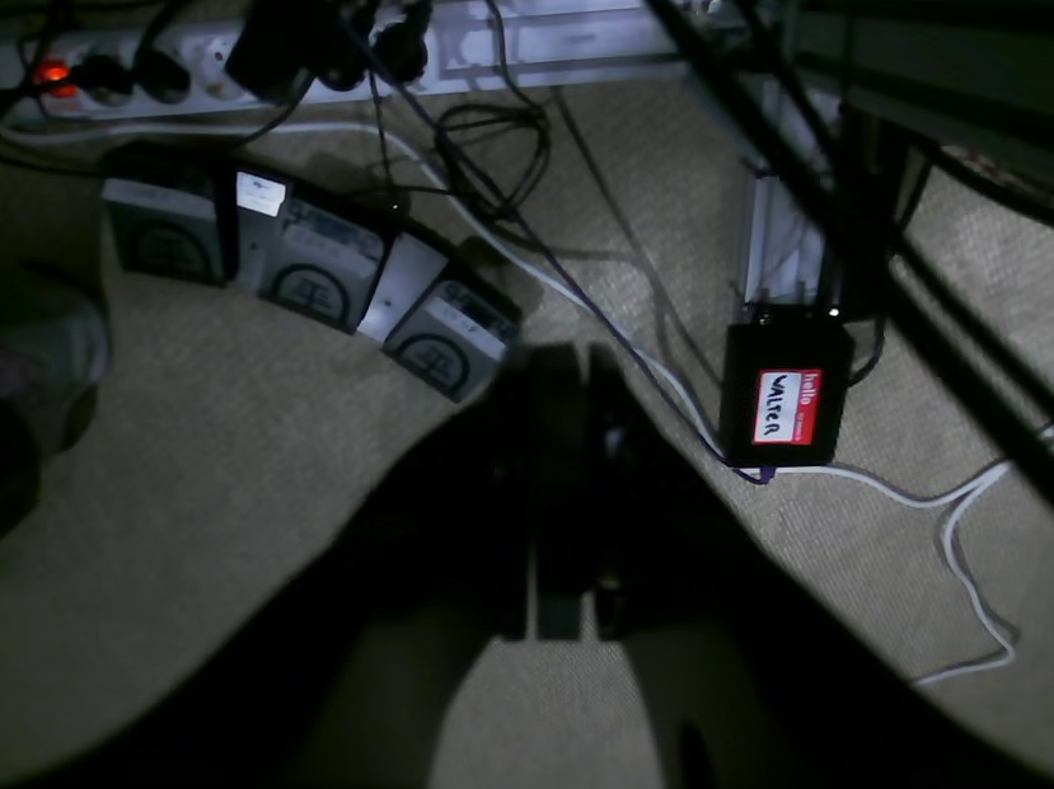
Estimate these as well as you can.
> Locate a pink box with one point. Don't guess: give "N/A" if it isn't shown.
N/A
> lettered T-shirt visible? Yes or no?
no
